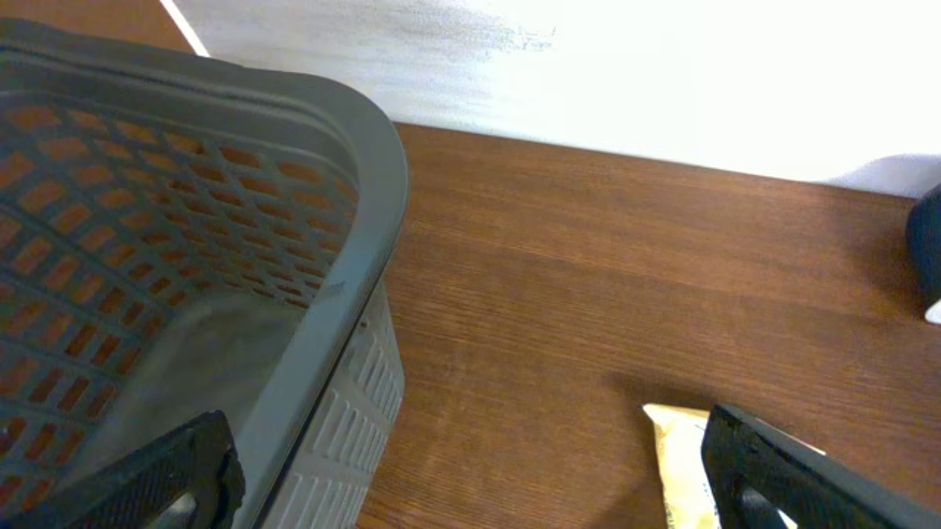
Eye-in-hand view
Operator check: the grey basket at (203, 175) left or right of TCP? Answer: left
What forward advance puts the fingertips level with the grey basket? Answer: about 21.5 centimetres
